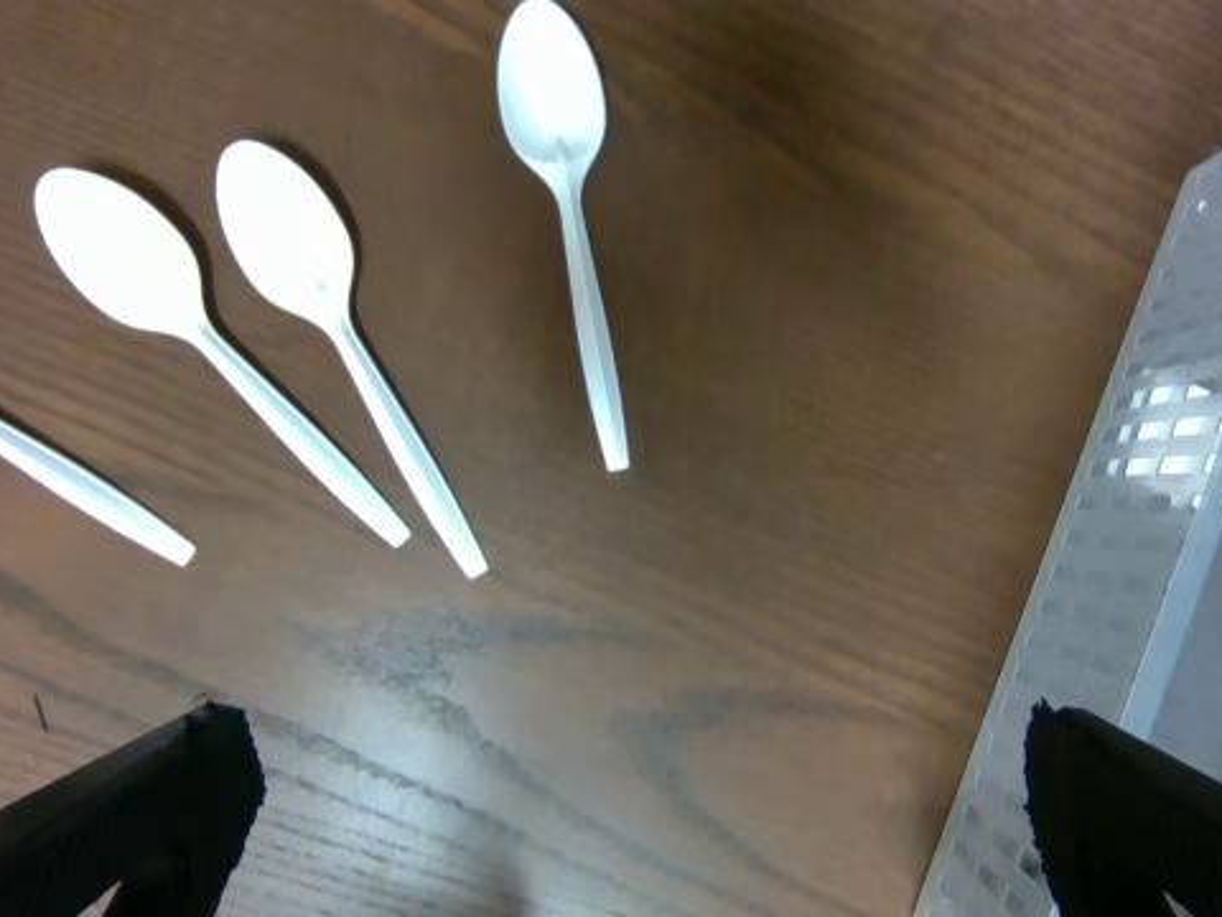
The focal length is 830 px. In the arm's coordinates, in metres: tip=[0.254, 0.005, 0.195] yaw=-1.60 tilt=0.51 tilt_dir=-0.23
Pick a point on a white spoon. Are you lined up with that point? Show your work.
White spoon: pixel (551, 85)
Going straight down, the gripper lands at: (564, 578)
Gap right in the image ≈ -0.008 m
Gap up in the image ≈ 0.177 m
Image right, in the arm's axes = (cos(yaw), sin(yaw)) = (cos(-1.60), sin(-1.60)) = (-0.029, -1.000)
Image up, in the arm's axes = (-sin(yaw), cos(yaw)) = (1.000, -0.029)
Move = gap right × image right + gap up × image up = -0.008 × (-0.029, -1.000) + 0.177 × (1.000, -0.029) = (0.177, 0.003) m
Goal = tip + move = (0.254, 0.005) + (0.177, 0.003) = (0.431, 0.008) m
Distance to move = √(0.177² + 0.003²) = 0.177 m
Lined up (within 0.02 m)? 0.177 ≥ 0.02, so no
